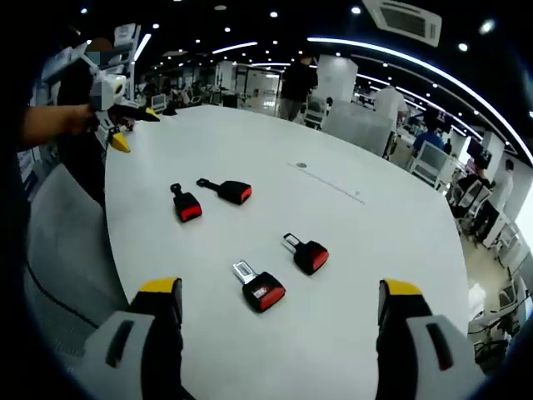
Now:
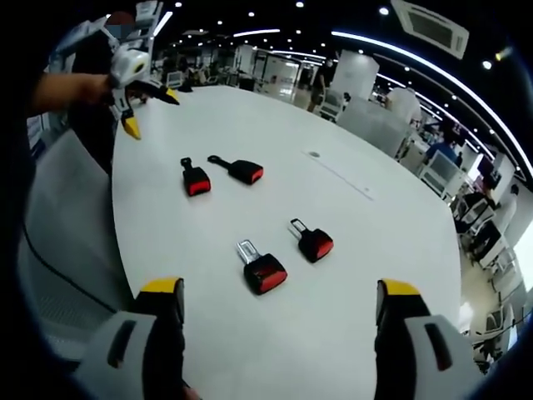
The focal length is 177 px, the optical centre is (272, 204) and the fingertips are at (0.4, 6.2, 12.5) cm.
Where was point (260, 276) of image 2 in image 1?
[258, 295]
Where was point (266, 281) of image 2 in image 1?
[265, 298]
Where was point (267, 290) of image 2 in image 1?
[267, 307]
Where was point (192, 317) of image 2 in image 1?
[196, 337]
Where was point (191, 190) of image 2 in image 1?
[183, 216]
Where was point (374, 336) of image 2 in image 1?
[375, 336]
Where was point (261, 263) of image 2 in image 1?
[259, 282]
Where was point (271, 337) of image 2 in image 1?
[276, 352]
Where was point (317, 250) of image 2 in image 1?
[313, 262]
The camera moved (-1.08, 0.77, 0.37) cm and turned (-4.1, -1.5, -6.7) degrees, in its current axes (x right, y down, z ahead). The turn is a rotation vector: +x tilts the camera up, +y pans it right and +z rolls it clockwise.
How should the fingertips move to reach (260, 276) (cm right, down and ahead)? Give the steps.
Match in image 1: (258, 295)
Lens distortion: small
Without the rotation = (258, 295) rotated by (4.1, 1.5, 6.7) degrees = (254, 277)
Parallax in x = 254 − 260 = -6 px, too small to triangulate
Estimated depth ≈ 22.0 cm
Right of the camera ≈ -1.6 cm
Down from the camera ≈ 9.7 cm
From the fingertips = (right, down, depth) − fingertips = (-1.6, 9.7, 22.0) − (0.4, 6.2, 12.5) = (-2.0, 3.5, 9.5) cm
Would closing now pinch that exact spot? no
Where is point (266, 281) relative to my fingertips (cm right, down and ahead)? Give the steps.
Match in image 1: (265, 298)
Lens distortion: small
Without the rotation = (265, 298) rotated by (4.1, 1.5, 6.7) degrees = (260, 281)
Parallax in x = 260 − 266 = -6 px, too small to triangulate
Estimated depth ≈ 21.9 cm
Right of the camera ≈ -0.7 cm
Down from the camera ≈ 10.3 cm
From the fingertips = (right, down, depth) − fingertips = (-0.7, 10.3, 21.9) − (0.4, 6.2, 12.5) = (-1.1, 4.1, 9.4) cm
Would closing now pinch that exact spot? no
